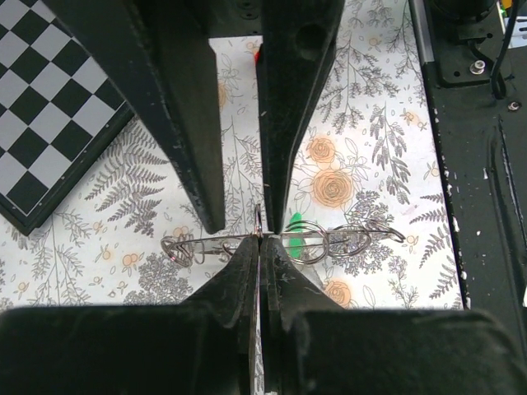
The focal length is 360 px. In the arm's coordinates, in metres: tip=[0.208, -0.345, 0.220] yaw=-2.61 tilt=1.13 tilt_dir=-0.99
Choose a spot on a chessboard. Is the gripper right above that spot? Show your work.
Chessboard: at (24, 111)
Where the gripper would land: (288, 272)
Offset right in the picture ≈ -0.291 m
Offset up in the picture ≈ 0.176 m
Picture right, in the arm's axes = (cos(yaw), sin(yaw)) = (cos(-2.61), sin(-2.61)) = (-0.862, -0.507)
Picture up, in the arm's axes = (-sin(yaw), cos(yaw)) = (0.507, -0.862)
Move = offset right × picture right + offset up × picture up = -0.291 × (-0.862, -0.507) + 0.176 × (0.507, -0.862) = (0.340, -0.004) m
Goal = tip + move = (0.208, -0.345) + (0.340, -0.004) = (0.548, -0.349) m
Distance to move = √(0.340² + (-0.004)²) = 0.340 m
Lined up (within 0.02 m)? 0.340 ≥ 0.02, so no
